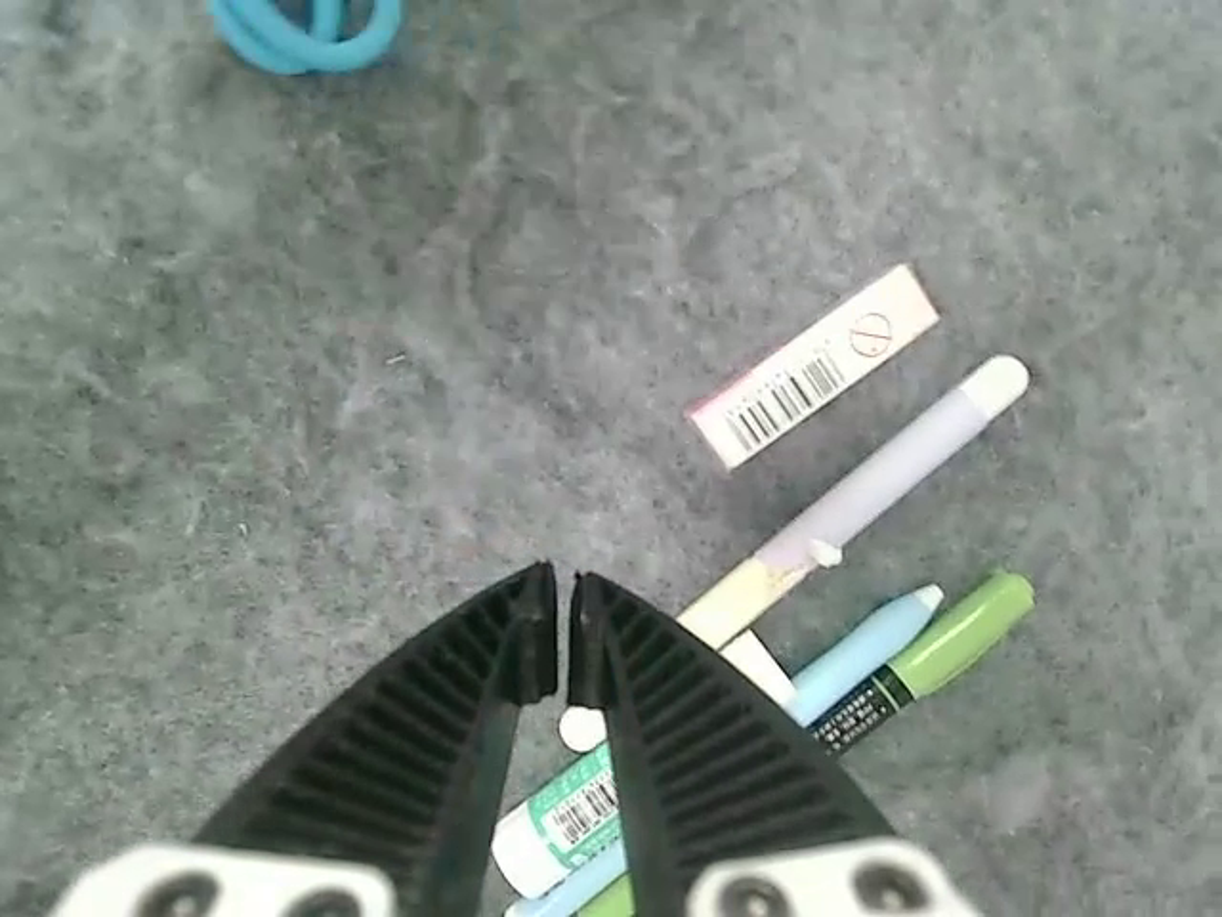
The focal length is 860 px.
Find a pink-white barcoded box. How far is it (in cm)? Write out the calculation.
Location: (816, 367)
Endpoints: (709, 443), (923, 290)
Span in the image = √((923 − 709)² + (443 − 290)²) = 263 px
Actual span ≈ 5.9 cm
Distance = focal length × actual span / span in the image = 860 × 5.9 / 263 = 19.3 cm
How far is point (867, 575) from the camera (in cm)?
21.9
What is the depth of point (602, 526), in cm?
20.9
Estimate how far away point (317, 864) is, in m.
0.074
